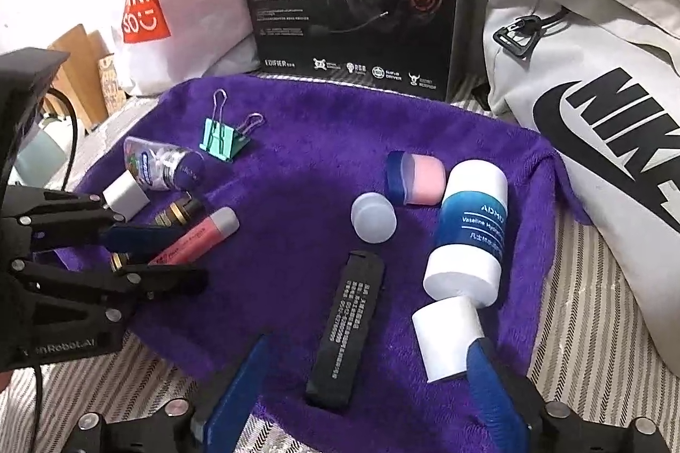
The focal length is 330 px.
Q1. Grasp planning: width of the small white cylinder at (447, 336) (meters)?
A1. Roughly 0.027 m

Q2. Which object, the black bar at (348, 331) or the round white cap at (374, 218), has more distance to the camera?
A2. The round white cap

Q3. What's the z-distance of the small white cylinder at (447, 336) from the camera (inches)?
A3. Roughly 5.0 in

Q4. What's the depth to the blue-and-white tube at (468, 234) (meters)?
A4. Roughly 0.144 m

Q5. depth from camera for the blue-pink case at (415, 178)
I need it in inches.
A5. Roughly 7.4 in

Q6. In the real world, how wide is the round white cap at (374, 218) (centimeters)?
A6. Roughly 2.4 cm

